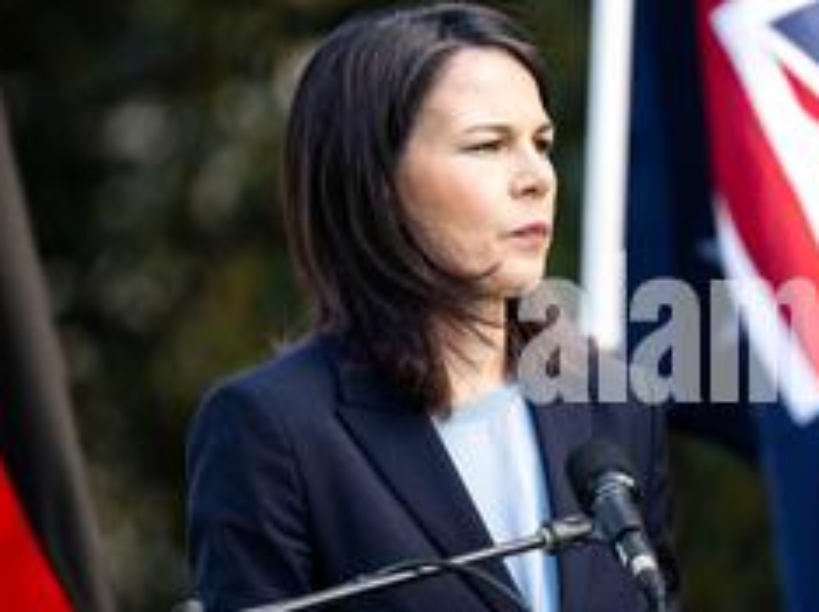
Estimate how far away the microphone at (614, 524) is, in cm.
672.3
